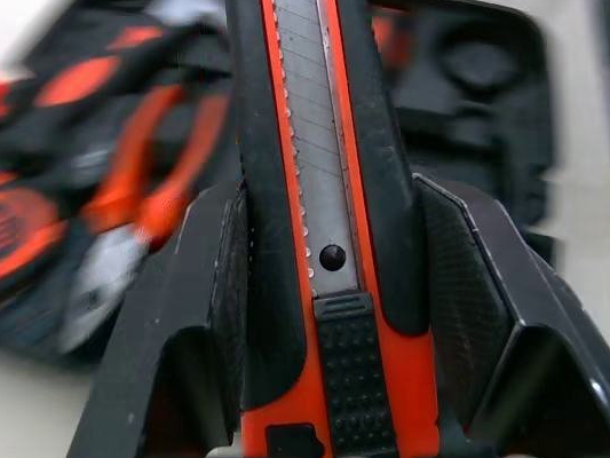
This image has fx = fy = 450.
Which object has the greater depth, the point at (464,224) or the point at (348,79)?
A: the point at (464,224)
B: the point at (348,79)
Answer: B
Which object has the greater depth, the point at (199,274) or the point at (308,104)?
A: the point at (308,104)
B: the point at (199,274)
Answer: A
depth from camera for the point at (319,443)
A: 6.2 inches
B: 1.4 inches
C: 3.0 inches
Answer: C
